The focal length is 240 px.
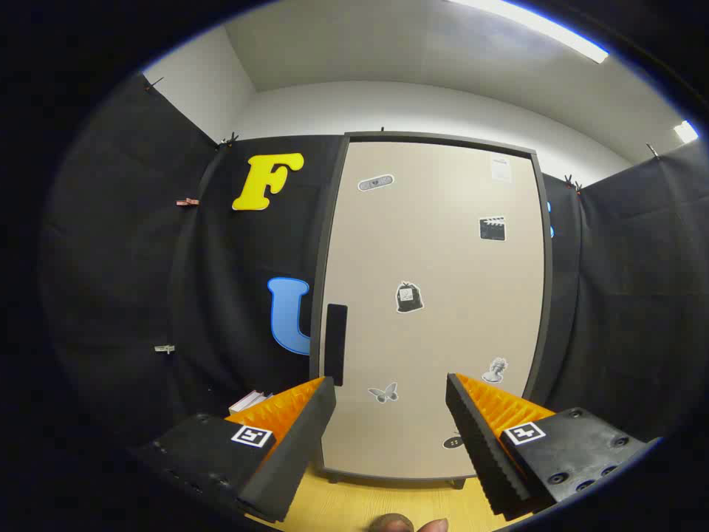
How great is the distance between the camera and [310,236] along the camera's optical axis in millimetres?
809

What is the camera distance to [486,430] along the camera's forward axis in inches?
2.70

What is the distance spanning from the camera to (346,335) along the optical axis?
1.110 feet

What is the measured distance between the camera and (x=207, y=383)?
72.4 centimetres

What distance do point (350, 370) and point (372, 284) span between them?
0.501 feet

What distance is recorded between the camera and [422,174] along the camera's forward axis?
35.3 centimetres

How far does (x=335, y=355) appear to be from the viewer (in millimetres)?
336

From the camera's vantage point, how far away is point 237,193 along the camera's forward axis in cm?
84.0

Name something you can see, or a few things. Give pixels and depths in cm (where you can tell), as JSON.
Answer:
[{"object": "tall beige shoe cabinet", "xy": [430, 295], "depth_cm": 32.5}, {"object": "black vertical handle", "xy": [334, 343], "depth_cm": 33.9}, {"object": "light wooden floor", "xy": [355, 505]}]

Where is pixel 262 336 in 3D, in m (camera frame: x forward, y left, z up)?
(0.780, 0.332, -0.277)

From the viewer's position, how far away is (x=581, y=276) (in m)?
0.682

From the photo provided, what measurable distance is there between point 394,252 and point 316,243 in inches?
19.80

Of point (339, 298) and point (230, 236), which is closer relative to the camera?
point (339, 298)

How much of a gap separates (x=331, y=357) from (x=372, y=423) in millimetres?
149

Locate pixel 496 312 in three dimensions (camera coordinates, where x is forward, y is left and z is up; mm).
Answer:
(300, -203, -77)

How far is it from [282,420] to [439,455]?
0.400 m

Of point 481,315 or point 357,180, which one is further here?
point 357,180

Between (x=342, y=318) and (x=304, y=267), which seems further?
(x=304, y=267)
